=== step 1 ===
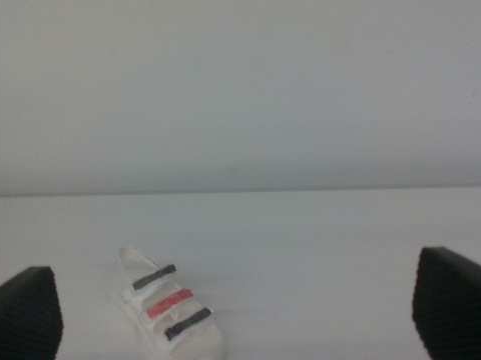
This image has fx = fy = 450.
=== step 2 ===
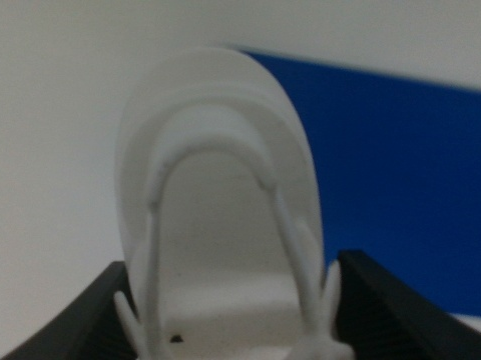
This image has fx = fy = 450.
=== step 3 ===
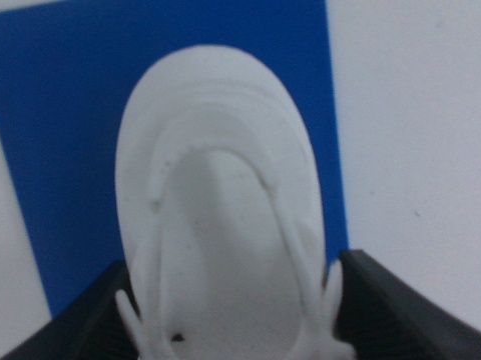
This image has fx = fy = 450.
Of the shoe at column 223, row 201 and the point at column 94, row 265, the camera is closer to the shoe at column 223, row 201.
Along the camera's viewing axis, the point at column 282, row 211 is 13.0 centimetres out.
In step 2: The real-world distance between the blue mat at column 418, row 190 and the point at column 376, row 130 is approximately 3.1 centimetres.
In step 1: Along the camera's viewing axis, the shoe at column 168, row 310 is 33.0 centimetres out.
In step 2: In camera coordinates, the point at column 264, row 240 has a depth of 10.7 centimetres.
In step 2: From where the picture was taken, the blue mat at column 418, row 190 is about 19.1 centimetres away.
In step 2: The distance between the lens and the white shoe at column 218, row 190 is 12.2 centimetres.
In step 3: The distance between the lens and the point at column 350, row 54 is 15.9 centimetres.
